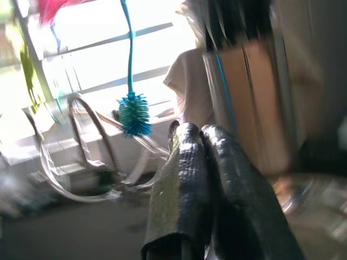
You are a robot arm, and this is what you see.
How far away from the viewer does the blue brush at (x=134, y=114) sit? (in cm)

40.4 centimeters or so.

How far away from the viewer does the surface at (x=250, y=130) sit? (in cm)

30.9 centimeters or so.

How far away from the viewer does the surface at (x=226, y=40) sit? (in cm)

32.6 centimeters or so.

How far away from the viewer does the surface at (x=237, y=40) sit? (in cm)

31.8 centimeters or so.

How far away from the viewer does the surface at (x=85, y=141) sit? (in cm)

54.2 centimeters or so.

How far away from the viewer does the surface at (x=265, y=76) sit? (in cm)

29.7 centimeters or so.

